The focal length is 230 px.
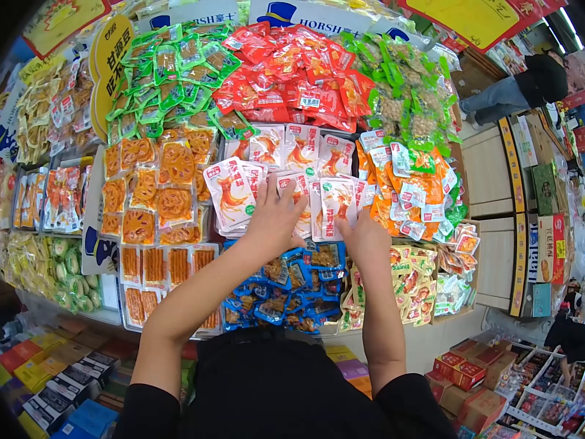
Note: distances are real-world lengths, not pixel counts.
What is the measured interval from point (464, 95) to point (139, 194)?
3494 mm

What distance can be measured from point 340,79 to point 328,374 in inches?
26.48

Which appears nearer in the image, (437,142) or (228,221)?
(228,221)

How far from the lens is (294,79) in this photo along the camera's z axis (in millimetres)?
423

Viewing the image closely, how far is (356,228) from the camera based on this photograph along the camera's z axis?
38.6 cm

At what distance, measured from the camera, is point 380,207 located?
0.46 metres

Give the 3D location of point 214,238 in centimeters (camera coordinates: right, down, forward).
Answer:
(-17.4, 4.1, 48.1)

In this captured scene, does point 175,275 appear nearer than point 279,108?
No

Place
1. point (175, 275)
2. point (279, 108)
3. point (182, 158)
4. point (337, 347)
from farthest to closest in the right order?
point (337, 347)
point (175, 275)
point (279, 108)
point (182, 158)

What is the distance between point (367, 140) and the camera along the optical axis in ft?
1.54

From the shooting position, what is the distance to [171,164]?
1.285ft

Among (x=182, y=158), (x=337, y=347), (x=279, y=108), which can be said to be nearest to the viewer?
(x=182, y=158)

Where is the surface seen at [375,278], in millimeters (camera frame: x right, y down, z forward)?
(133, 94, 338)

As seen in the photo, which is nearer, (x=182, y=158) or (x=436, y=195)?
(x=182, y=158)

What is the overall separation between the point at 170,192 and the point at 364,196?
1.314 feet

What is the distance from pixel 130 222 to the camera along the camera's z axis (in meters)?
0.38

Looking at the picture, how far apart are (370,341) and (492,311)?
2.54 metres

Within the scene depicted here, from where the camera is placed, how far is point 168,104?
38.0 cm

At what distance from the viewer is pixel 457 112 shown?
0.71 meters

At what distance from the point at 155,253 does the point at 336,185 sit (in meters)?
0.46

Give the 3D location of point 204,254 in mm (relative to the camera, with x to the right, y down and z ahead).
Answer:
(-211, 82, 508)

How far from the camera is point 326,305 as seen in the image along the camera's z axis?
583mm

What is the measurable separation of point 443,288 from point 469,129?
95.16 inches
